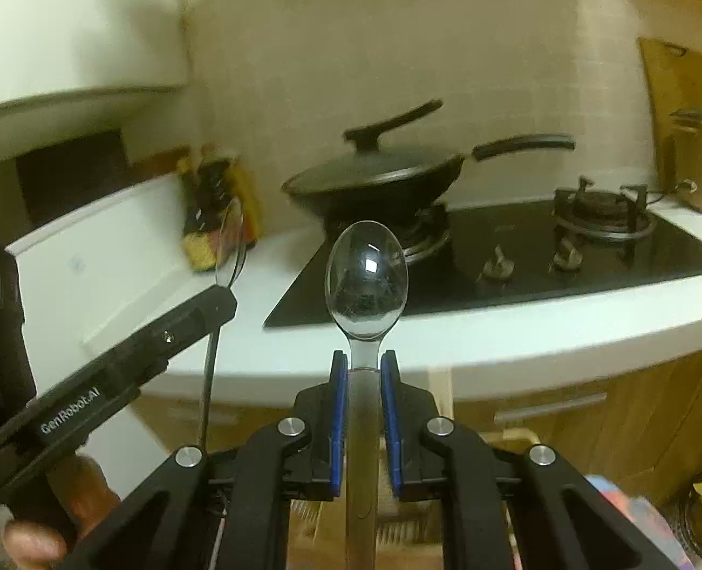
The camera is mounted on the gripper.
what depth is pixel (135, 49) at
Judging by eye, pixel (135, 49) is 52.9 cm from the camera.
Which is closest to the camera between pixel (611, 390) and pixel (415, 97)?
In this photo, of pixel (611, 390) and pixel (415, 97), the one closer to the camera is pixel (611, 390).
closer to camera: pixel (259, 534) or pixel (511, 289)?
Comparing pixel (259, 534) with pixel (511, 289), the nearer to the camera is pixel (259, 534).
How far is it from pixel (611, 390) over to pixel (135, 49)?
The real-world distance between pixel (611, 390) and pixel (135, 49) is approximately 112.5 cm.
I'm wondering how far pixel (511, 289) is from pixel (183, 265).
The estimated distance from pixel (511, 289) to pixel (183, 265) is 69.9 cm.
